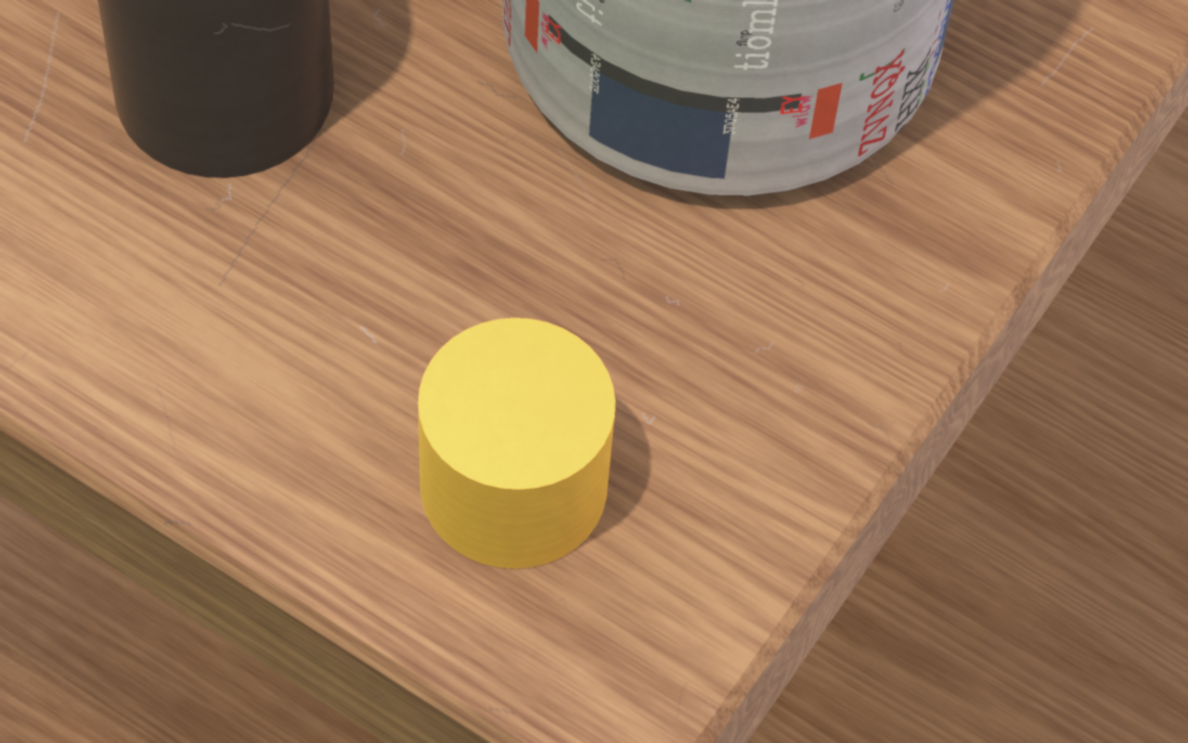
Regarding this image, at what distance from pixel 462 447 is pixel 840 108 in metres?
0.084

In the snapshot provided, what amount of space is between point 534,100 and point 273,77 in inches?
1.79

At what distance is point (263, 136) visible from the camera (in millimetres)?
467

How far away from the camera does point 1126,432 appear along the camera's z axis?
4.655 ft

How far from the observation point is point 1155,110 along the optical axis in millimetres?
492

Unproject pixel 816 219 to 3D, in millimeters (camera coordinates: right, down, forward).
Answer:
(36, -25, 475)

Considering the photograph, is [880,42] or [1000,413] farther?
[1000,413]

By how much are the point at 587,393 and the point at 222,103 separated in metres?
0.078

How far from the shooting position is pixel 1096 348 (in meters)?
1.442

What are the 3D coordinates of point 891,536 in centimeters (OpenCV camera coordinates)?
(14.0, 7.8, 138.5)

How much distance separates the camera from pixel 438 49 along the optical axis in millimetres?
489

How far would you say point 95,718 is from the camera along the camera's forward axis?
132.2 centimetres

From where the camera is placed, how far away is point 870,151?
47.4cm

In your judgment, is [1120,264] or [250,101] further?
[1120,264]

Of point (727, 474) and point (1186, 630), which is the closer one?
point (727, 474)

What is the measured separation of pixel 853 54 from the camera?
44.4cm

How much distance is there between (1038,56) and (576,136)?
0.082 meters
